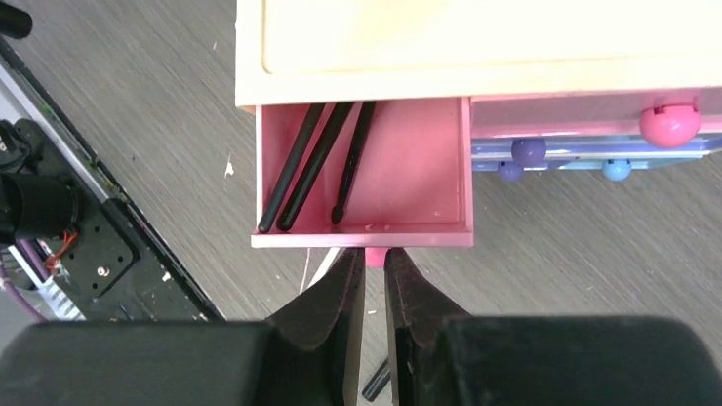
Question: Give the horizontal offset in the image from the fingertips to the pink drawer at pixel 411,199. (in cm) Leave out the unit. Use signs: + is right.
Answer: +1.5

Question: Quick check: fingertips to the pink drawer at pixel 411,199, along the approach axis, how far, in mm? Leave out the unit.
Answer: 27

